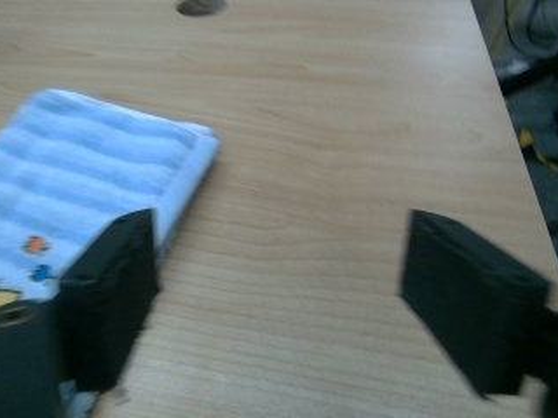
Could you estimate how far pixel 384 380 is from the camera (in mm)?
148

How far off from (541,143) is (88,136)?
1247 millimetres

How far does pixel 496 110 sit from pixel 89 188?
0.824ft

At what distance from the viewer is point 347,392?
14.5 centimetres

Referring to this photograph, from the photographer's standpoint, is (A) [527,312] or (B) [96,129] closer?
(A) [527,312]

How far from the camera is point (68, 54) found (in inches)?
11.79

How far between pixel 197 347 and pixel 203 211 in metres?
0.072

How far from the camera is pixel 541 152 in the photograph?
1.095 m

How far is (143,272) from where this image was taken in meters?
0.082

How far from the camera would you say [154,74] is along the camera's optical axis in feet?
0.921

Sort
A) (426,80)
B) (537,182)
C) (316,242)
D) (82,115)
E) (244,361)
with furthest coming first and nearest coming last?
(537,182)
(426,80)
(82,115)
(316,242)
(244,361)

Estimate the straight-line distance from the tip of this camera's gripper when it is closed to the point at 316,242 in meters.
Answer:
0.077

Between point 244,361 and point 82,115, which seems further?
point 82,115

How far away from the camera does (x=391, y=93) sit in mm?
267

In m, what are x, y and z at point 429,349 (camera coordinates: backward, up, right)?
(-0.157, -0.056, 0.060)

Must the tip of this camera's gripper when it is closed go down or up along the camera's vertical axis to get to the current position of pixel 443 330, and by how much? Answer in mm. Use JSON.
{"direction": "down", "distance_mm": 18}

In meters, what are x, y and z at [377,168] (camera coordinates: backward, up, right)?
(-0.220, 0.023, 0.055)

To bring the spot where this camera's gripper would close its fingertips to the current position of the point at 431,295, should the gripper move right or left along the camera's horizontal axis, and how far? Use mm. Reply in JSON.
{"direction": "right", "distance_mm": 35}

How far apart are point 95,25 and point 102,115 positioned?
181 millimetres

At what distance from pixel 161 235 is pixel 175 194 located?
0.024 metres

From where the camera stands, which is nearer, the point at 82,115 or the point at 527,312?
the point at 527,312

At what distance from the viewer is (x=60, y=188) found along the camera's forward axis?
0.181 m

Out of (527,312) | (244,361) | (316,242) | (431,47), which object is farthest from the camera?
(431,47)

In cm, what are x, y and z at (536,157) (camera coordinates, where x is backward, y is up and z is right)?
(-108.3, 13.9, 69.2)

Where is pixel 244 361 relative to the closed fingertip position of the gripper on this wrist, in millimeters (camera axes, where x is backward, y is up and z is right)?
(-38, -53, -13)

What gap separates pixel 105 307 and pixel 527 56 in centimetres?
167.0

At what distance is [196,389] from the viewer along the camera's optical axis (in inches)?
5.63
